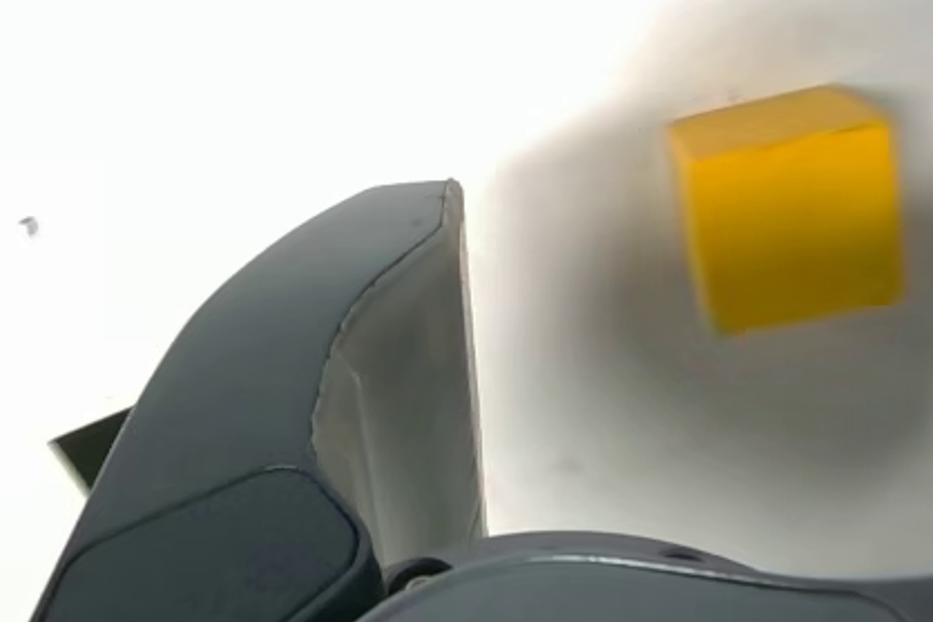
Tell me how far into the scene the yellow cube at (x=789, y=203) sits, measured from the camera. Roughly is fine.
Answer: Depth: 0.18 m.
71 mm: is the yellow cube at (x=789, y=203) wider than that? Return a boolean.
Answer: False
